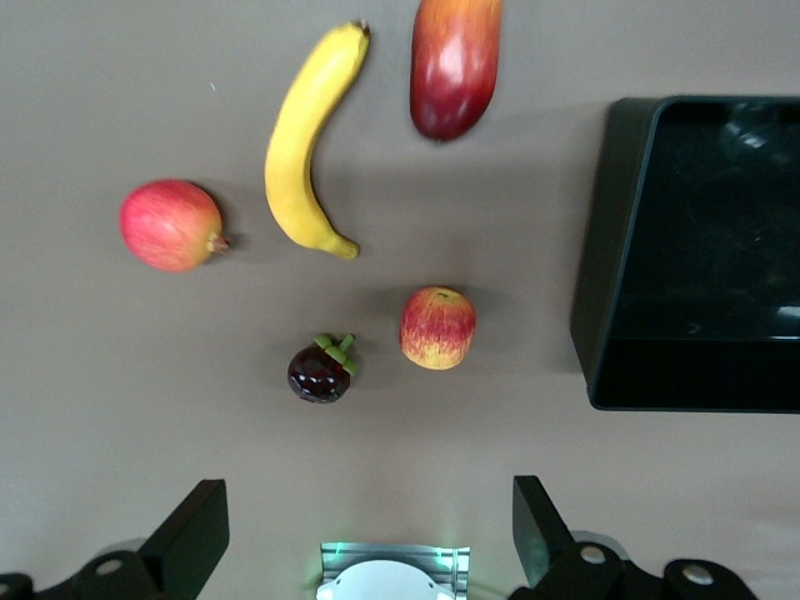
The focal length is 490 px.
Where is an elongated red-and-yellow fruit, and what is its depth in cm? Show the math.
Position in the image: (453, 63)
Opposite edges: (411, 67), (496, 72)
Size in the image = sqrt((496 - 411)**2 + (72 - 67)**2) = 85 px
Physical size ~ 6.1 cm
Depth = focal length * physical size / size in the image = 490 * 6.1 / 85 = 35.2 cm
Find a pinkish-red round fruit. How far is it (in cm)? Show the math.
Position in the image: (173, 224)
Opposite edges: (124, 241), (219, 209)
Size in the image = sqrt((219 - 124)**2 + (241 - 209)**2) = 100 px
Physical size ~ 7.9 cm
Depth = focal length * physical size / size in the image = 490 * 7.9 / 100 = 38.7 cm
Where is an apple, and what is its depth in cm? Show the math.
Position in the image: (436, 326)
Opposite edges: (425, 368), (448, 288)
Size in the image = sqrt((448 - 425)**2 + (368 - 288)**2) = 83 px
Physical size ~ 7.6 cm
Depth = focal length * physical size / size in the image = 490 * 7.6 / 83 = 44.9 cm
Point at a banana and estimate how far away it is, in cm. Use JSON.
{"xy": [306, 144], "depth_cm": 38.4}
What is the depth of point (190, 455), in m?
0.58
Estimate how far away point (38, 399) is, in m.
0.55
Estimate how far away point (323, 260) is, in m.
0.46
